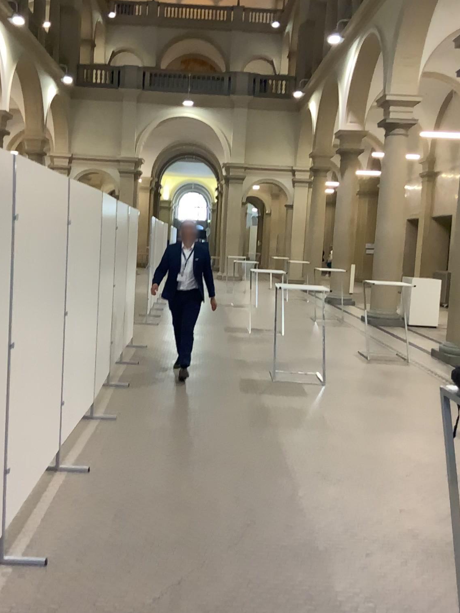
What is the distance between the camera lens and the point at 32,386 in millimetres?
3541

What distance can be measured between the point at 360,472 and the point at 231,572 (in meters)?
1.71

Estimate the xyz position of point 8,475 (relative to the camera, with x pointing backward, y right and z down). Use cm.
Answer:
(-331, -113, 86)

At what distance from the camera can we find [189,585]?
9.95 ft

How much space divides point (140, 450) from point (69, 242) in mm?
1618

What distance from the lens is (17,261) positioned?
3.10 m

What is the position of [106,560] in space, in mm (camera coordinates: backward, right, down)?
(-3200, -601, 1233)

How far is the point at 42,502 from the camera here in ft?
12.4

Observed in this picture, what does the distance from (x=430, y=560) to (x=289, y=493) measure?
1001mm

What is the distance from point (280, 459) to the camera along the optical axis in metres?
4.76

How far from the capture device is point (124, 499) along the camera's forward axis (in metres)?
3.94

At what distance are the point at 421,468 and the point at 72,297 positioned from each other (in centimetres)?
276

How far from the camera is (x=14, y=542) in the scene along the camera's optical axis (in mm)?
3282

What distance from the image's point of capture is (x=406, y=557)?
3.43 m

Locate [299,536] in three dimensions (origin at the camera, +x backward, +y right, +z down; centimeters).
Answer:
(-359, 37, 124)

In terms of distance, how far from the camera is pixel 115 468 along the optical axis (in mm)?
4420
